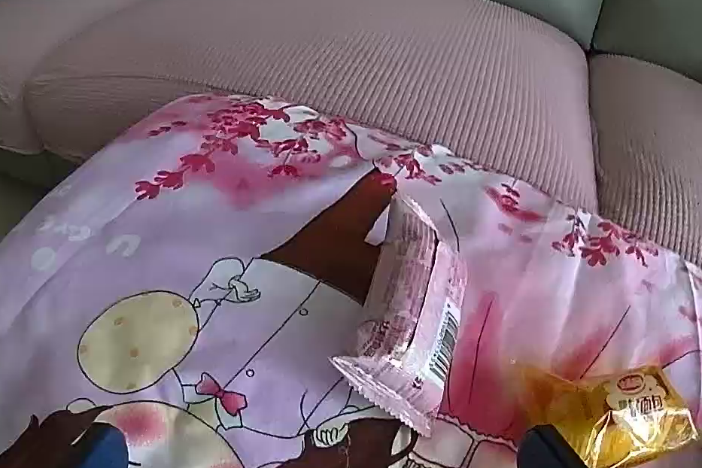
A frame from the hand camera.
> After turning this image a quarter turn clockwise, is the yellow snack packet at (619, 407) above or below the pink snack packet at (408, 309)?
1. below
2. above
1.
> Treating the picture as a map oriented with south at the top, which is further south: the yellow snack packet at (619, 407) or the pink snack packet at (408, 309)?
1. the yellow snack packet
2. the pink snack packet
2.
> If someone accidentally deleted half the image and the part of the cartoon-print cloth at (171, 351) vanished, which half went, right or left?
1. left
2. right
1.
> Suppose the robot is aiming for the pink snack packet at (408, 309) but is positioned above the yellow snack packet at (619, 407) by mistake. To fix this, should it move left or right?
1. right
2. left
2.
